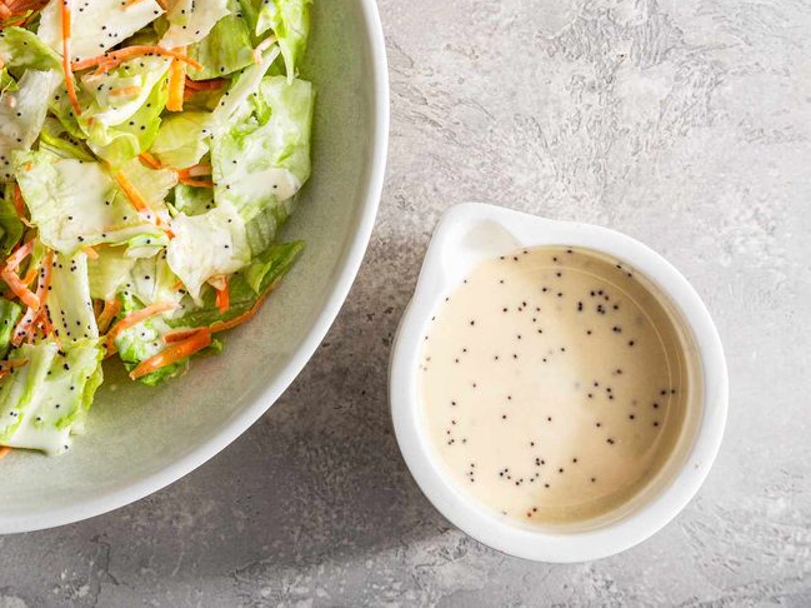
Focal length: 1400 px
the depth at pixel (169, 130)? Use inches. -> 14.6 in
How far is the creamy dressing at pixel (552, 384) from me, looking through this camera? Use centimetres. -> 39.2 cm
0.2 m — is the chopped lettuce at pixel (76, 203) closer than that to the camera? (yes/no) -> no
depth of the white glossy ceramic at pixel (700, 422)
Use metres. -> 0.388 m
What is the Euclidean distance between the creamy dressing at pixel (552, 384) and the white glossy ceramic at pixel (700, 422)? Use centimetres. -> 4.2 cm
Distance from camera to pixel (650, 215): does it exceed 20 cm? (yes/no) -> yes
